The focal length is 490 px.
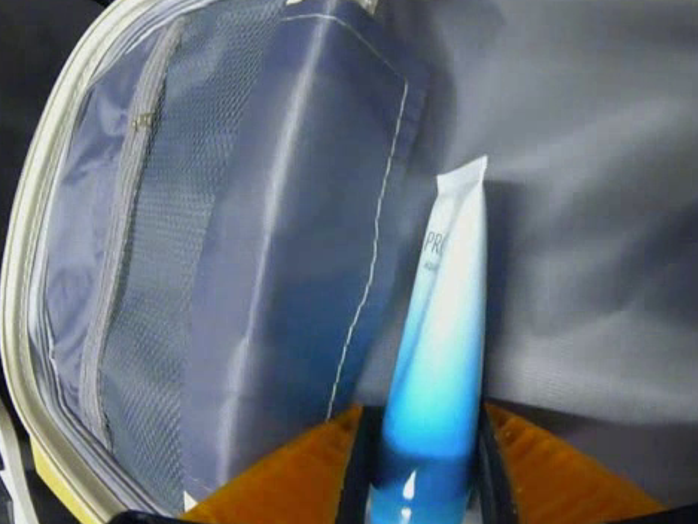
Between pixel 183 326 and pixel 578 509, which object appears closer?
pixel 578 509

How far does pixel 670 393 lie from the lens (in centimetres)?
10.9

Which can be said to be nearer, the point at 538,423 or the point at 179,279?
the point at 538,423

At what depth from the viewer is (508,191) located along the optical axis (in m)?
0.14

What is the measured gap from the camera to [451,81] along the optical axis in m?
0.14

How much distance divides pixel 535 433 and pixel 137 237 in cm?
17.9

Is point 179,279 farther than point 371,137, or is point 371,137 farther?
point 179,279

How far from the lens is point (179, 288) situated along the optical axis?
0.18 metres

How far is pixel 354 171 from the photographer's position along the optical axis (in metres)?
0.12

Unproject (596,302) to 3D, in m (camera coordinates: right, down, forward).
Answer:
(0.070, 0.015, 0.123)

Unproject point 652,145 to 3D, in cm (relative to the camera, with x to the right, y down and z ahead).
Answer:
(9.0, -3.8, 11.5)

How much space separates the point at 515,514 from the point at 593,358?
0.209 feet

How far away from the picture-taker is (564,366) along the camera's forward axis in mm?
127

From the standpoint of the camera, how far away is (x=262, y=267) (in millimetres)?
108

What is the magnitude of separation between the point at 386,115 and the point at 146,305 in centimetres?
13.7

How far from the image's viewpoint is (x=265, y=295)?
109mm

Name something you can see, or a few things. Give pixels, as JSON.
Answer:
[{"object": "mesh zip pocket", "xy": [148, 219]}]

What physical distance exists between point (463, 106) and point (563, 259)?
0.06 metres
